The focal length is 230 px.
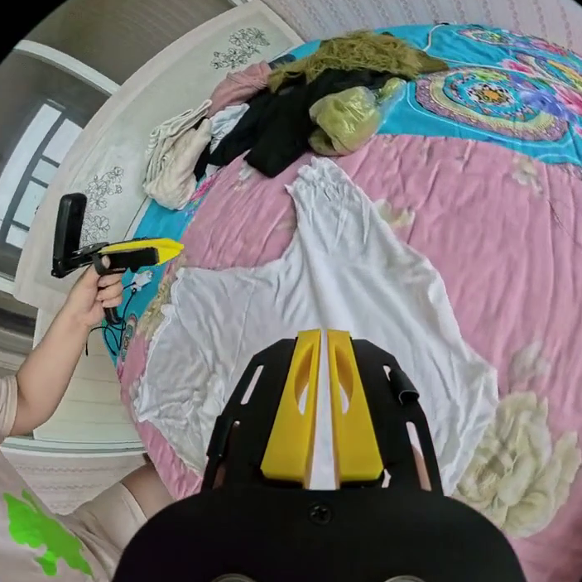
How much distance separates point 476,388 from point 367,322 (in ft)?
0.477

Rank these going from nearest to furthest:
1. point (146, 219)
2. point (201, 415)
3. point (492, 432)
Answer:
1. point (492, 432)
2. point (201, 415)
3. point (146, 219)

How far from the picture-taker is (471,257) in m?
0.209

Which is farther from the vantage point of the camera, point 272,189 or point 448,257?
point 272,189

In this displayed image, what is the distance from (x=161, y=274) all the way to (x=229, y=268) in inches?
13.47

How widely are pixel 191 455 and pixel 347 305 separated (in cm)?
37.8

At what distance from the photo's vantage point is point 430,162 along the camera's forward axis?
28.1 centimetres

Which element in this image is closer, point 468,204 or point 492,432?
point 492,432

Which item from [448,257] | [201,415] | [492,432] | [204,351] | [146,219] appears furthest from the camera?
[146,219]

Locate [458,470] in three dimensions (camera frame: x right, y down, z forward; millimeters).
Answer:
(169, 179, 146)

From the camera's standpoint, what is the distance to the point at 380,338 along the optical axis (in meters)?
0.249

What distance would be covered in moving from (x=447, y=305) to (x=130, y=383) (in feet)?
2.519

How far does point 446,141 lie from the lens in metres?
0.276

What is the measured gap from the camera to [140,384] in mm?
502

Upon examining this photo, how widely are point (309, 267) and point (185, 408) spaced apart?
33.7cm

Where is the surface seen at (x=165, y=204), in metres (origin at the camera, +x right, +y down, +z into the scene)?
(-0.425, -0.302, 0.709)

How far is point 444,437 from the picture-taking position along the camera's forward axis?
171mm

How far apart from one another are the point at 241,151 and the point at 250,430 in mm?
747

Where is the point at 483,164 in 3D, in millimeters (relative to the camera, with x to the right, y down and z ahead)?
(260, -197, 232)

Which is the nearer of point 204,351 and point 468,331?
point 468,331

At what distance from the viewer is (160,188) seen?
2.163 ft

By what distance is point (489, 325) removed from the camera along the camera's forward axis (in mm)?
179

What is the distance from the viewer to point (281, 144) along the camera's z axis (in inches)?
17.86
